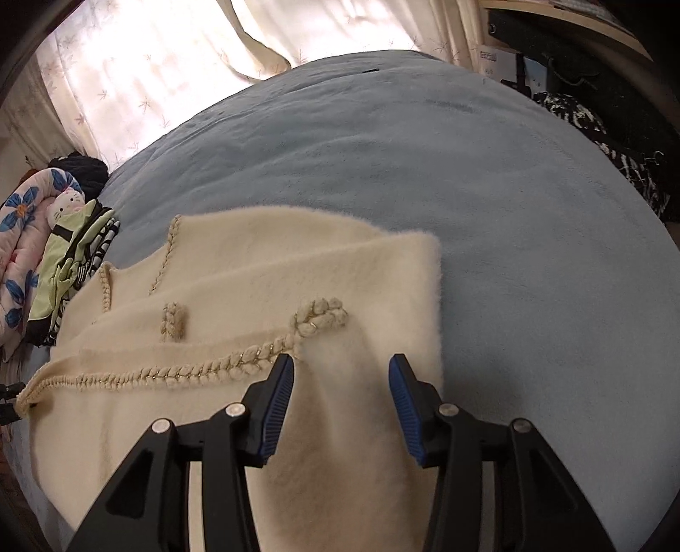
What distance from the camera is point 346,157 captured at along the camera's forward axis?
0.843 ft

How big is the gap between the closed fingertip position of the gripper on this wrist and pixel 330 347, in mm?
11

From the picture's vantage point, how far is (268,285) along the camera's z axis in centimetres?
16.7

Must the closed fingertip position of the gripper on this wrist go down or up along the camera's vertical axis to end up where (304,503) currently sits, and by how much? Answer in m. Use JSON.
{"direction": "down", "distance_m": 0.065}

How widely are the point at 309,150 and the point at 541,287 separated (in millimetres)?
287

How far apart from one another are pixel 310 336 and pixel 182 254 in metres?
0.19

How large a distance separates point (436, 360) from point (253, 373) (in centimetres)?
9.7

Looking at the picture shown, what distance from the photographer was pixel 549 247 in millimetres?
146

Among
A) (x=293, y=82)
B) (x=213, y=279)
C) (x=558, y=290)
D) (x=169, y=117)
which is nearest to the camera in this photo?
(x=558, y=290)

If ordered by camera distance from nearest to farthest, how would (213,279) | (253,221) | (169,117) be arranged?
(213,279) → (253,221) → (169,117)

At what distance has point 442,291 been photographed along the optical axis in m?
0.15

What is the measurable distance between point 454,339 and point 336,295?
2.91 inches

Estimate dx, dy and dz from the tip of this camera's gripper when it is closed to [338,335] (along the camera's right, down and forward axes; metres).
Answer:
(-0.003, -0.015, 0.002)

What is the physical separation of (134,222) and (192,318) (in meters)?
0.36

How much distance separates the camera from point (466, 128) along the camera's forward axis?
24.3cm

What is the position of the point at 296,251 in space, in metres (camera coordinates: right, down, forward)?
(-0.033, -0.030, 0.187)

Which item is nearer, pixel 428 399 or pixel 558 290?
pixel 428 399

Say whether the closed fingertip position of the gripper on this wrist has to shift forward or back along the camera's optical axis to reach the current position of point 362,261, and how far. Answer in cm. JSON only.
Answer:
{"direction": "forward", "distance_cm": 3.3}

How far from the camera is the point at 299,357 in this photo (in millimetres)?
126

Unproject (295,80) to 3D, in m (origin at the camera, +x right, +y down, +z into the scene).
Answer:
(-0.127, -0.586, 0.532)

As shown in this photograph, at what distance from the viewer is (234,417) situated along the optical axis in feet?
0.23

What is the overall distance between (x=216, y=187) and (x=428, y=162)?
272mm

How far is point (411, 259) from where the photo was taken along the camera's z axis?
0.507ft

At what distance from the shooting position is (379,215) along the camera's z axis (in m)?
0.20

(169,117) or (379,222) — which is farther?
(169,117)

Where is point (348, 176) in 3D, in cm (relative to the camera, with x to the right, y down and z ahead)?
(0.7, -11.6, 23.8)

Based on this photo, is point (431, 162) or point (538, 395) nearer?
point (538, 395)
